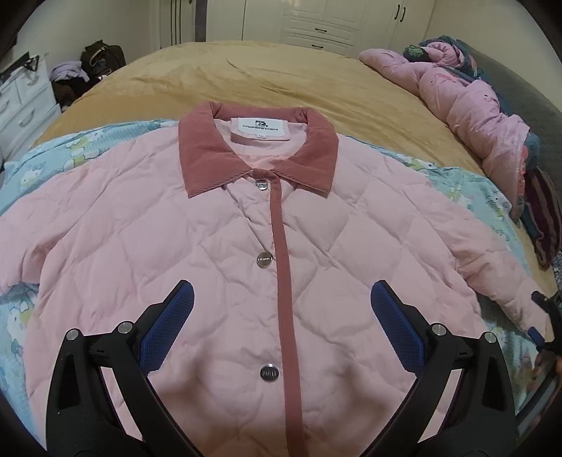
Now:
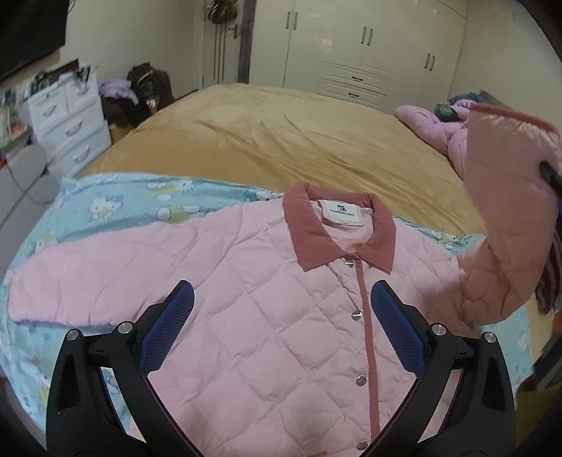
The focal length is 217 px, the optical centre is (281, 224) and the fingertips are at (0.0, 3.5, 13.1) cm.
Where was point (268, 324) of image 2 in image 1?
[133, 272]
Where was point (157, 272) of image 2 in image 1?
[42, 221]
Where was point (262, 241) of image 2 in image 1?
[145, 168]
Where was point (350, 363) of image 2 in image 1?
[246, 340]
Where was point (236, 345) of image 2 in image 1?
[95, 298]
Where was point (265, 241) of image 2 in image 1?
[149, 167]
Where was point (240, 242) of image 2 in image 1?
[122, 173]
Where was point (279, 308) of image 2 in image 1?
[148, 250]
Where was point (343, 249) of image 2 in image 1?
[252, 166]
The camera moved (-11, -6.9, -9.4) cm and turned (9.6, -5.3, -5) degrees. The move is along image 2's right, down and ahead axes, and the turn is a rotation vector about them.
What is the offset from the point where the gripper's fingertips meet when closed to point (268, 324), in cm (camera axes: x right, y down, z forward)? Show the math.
Match in image 1: (133, 272)
Lens distortion: too large to triangulate
Depth ≈ 25.6 cm
Right of the camera ≈ -1.6 cm
Down from the camera ≈ 12.7 cm
From the fingertips = (right, down, depth) − fingertips = (-1.6, 12.7, 25.6) − (0.0, 3.5, 13.1) = (-1.6, 9.2, 12.5) cm
Between the fingers? no
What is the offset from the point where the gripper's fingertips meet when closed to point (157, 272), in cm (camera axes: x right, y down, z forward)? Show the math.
Match in image 1: (42, 221)
Lens distortion: too large to triangulate
Depth ≈ 26.1 cm
Right of the camera ≈ -17.2 cm
Down from the camera ≈ 6.7 cm
From the fingertips = (right, down, depth) − fingertips = (-17.2, 6.7, 26.1) − (0.0, 3.5, 13.1) = (-17.2, 3.2, 13.0) cm
Between the fingers? no
